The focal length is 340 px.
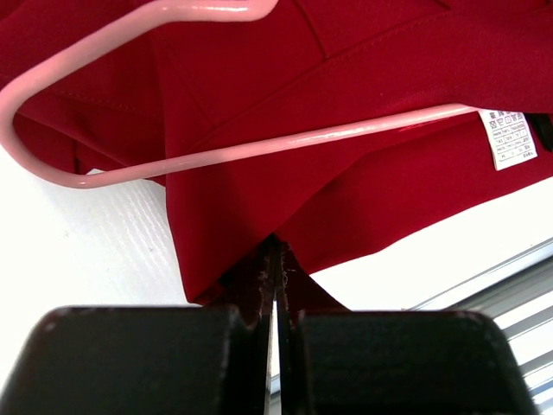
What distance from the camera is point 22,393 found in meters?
0.030

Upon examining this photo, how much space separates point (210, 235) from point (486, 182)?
0.131 meters

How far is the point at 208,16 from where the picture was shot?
7.6cm

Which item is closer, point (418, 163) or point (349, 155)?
point (349, 155)

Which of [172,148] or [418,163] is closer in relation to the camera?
[172,148]

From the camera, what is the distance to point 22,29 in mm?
110

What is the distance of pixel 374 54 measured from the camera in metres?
0.103

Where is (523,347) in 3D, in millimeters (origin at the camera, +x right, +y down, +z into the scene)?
(153, 86, 210)

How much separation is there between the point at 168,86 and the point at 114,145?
4.6 centimetres

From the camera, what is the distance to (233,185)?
12.0 centimetres

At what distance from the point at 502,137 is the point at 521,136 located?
1.1cm

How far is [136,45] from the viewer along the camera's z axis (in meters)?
0.114

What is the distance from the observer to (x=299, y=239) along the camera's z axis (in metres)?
0.152

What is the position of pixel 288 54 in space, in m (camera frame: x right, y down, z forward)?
(0.003, -0.047, 0.102)

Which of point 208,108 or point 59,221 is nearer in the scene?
point 208,108

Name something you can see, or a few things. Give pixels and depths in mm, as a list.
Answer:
- skirt [363,69]: 104 mm
- label [505,138]: 158 mm

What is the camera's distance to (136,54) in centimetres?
11.6

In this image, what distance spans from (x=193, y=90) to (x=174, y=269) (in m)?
0.105
